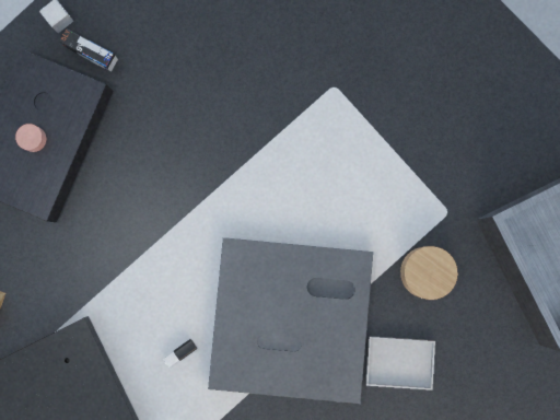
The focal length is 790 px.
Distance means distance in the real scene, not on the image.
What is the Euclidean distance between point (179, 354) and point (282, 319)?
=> roughly 5.0 in
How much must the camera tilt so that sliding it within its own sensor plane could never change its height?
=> roughly 3°
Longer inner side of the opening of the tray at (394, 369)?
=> roughly 2.9 in
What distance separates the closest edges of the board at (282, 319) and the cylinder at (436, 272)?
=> roughly 1.4 in
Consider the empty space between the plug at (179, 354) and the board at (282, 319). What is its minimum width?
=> roughly 0.7 in
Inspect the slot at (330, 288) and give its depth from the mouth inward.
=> roughly 0.4 in
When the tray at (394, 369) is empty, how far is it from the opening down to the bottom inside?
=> roughly 0.4 in
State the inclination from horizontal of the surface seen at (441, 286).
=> roughly 0°
